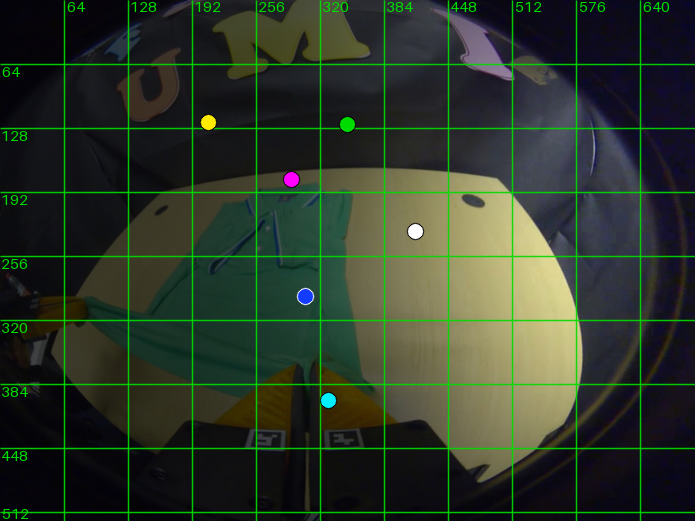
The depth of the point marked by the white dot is 38.5 centimeters.
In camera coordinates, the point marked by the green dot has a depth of 47.3 centimeters.
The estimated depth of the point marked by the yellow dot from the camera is 44.7 centimeters.
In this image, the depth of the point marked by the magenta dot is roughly 56.3 centimeters.
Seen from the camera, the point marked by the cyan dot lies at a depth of 9.3 centimeters.
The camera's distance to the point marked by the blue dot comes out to 30.2 centimeters.
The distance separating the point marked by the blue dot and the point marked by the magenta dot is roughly 40.3 centimeters.
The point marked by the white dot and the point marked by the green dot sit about 34.4 centimeters from each other.
